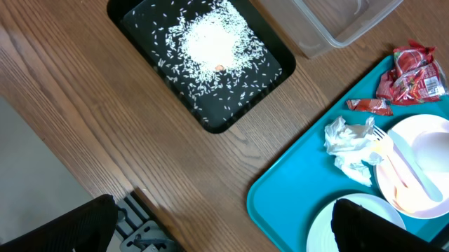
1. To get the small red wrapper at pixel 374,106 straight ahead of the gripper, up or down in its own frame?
down
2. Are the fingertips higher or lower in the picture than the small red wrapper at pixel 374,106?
lower
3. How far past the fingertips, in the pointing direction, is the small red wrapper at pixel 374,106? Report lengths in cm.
29.8 centimeters
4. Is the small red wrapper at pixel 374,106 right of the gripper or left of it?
right
